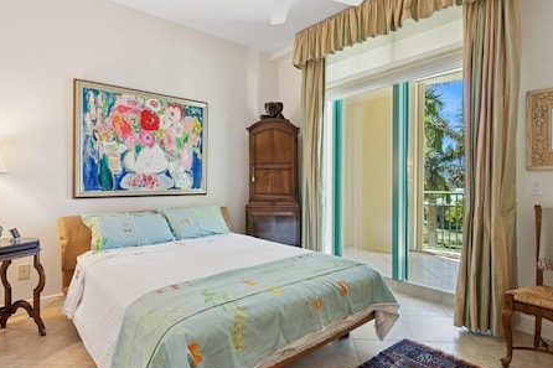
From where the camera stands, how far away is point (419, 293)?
11.2ft

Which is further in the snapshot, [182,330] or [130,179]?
[130,179]

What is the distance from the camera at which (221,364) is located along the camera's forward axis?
1.54 m

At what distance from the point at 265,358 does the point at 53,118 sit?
2.80 m

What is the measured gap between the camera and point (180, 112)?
3.79 m

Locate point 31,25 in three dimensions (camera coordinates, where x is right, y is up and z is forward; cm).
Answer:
(-213, 139, 290)

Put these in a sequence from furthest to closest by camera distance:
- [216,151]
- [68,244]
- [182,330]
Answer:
1. [216,151]
2. [68,244]
3. [182,330]

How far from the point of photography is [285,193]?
411 centimetres

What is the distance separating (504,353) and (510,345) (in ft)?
0.86

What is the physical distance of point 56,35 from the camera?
303 centimetres

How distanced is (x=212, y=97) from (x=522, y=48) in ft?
10.3

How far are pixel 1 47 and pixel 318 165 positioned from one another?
313 centimetres

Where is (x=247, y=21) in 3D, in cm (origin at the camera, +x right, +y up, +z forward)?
(-32, 182, 366)

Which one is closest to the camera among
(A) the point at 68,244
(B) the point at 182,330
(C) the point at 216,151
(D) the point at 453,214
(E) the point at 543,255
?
(B) the point at 182,330

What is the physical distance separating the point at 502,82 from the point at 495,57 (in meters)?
0.19

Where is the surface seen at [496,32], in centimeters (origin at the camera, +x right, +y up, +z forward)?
(161, 111, 235)

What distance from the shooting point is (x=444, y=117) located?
3390 millimetres

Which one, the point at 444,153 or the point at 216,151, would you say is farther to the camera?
the point at 216,151

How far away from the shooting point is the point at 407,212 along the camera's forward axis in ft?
11.7

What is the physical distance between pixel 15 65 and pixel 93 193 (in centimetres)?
126

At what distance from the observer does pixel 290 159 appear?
4110mm

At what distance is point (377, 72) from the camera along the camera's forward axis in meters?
3.58
